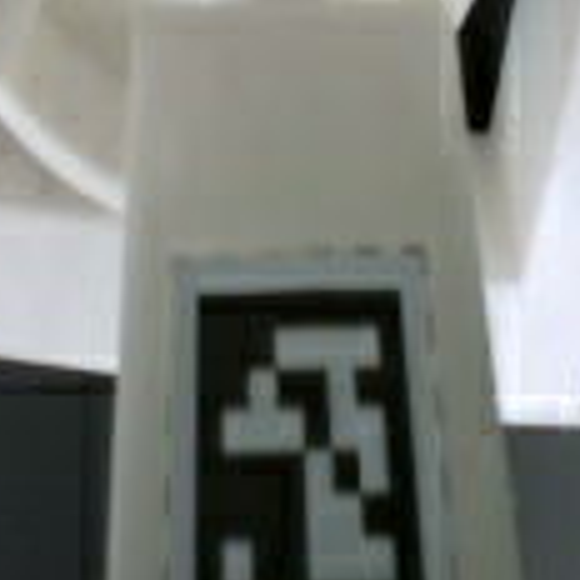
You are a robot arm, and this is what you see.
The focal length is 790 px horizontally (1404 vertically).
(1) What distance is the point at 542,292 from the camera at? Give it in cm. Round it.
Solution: Close to 15 centimeters.
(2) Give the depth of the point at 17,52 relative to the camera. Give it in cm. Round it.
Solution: I'd estimate 14 centimeters.
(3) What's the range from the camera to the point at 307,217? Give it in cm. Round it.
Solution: I'd say 8 centimeters.
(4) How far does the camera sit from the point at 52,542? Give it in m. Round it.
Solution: Looks like 0.21 meters.
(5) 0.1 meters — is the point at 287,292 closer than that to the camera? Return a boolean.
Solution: true
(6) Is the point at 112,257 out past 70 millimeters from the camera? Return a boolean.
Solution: true
